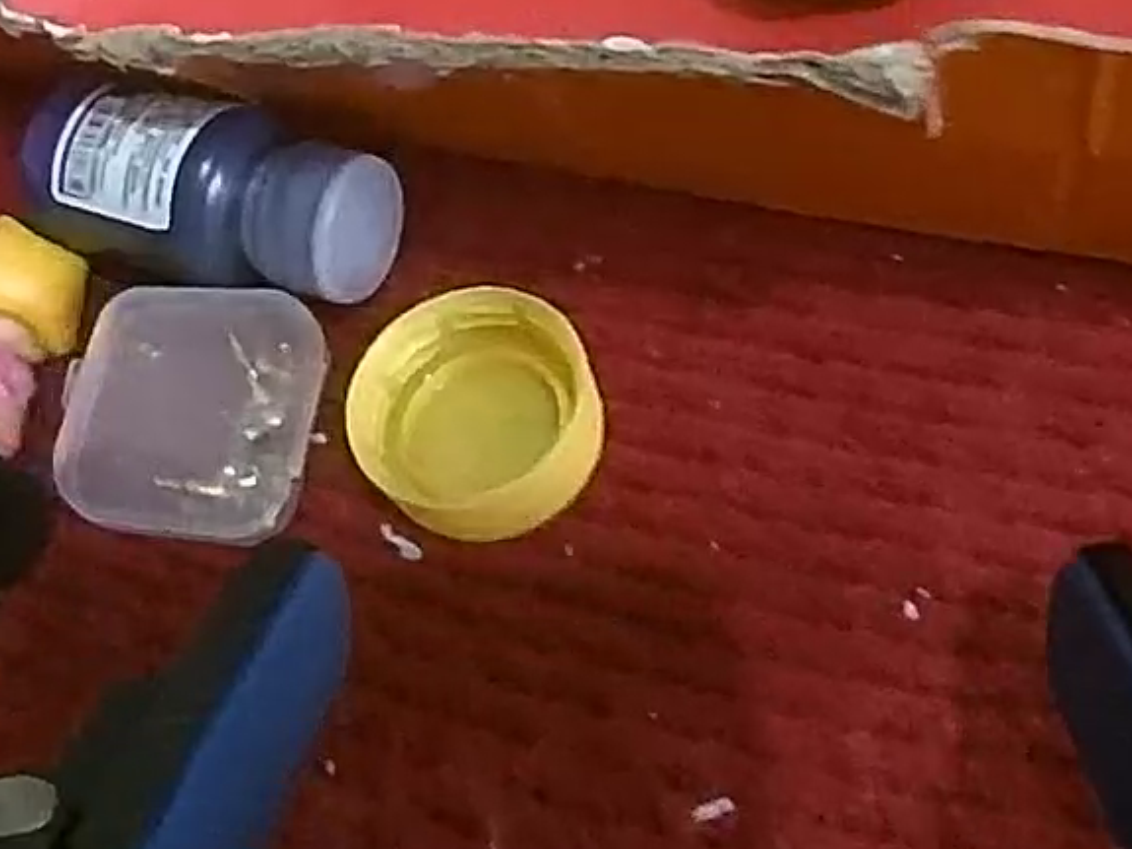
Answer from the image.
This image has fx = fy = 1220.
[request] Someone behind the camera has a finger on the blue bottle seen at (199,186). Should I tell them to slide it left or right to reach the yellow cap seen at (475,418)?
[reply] right
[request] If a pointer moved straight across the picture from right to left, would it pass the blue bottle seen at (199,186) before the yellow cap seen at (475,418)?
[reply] no
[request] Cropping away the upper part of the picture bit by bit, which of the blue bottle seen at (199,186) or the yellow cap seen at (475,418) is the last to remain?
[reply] the yellow cap
